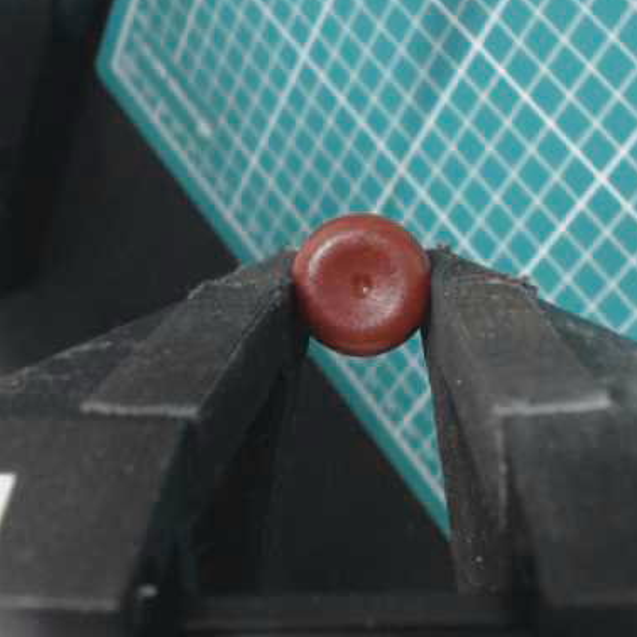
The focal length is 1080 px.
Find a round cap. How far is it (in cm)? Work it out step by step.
Pixel: (362, 284)
Endpoints: (344, 217), (386, 351)
Size in the image = √((386 - 344)² + (351 - 217)²) = 140 px
True size ≈ 1.8 cm
Depth = focal length · true size / size in the image = 1080 · 1.8 / 140 = 13.9 cm
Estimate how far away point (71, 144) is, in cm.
46.7
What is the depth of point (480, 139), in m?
0.30
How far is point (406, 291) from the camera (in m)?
0.14
